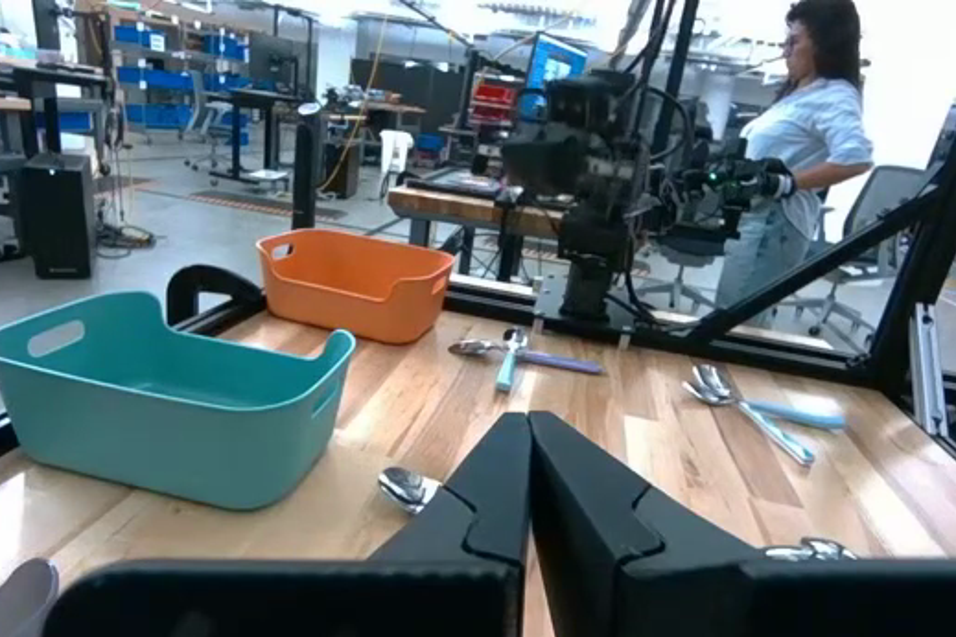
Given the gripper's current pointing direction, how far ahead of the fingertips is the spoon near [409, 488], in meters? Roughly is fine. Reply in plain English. Along where the gripper points, the separation between its tips and the spoon near [409, 488] is 0.23m.
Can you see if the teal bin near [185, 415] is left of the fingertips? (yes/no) yes
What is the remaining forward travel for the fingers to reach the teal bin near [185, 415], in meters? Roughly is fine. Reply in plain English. Along where the gripper points, the separation between its tips and the teal bin near [185, 415] is 0.20m.
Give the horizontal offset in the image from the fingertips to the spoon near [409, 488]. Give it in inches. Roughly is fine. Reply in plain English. Seen from the wrist camera, the spoon near [409, 488] is offset from the fingertips by 2in left.
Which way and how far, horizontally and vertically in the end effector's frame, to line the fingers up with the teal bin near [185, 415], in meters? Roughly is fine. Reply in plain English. The in-plane displacement from the gripper axis to the teal bin near [185, 415] amounts to 0.18m left and 0.10m down.
